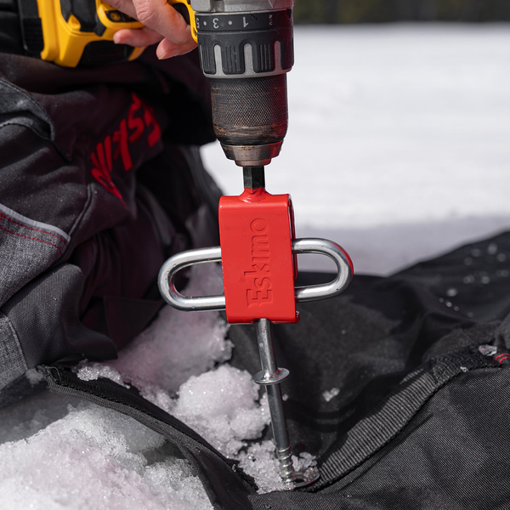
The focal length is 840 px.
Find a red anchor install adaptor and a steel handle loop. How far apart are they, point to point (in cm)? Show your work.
Red anchor install adaptor: pixel (258, 256), depth ~ 47.4 cm
Steel handle loop: pixel (216, 257), depth ~ 47.7 cm
Offset across the image ~ 2.4 cm
Depth offset = 47.7 - 47.4 = 0.3 cm
Straight-line distance = sqrt(offset across the image**2 + depth offset**2) = sqrt(2.4**2 + 0.3**2) = 2.4 cm
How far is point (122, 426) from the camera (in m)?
0.511
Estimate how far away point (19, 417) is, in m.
0.532
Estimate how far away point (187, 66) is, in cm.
65.0
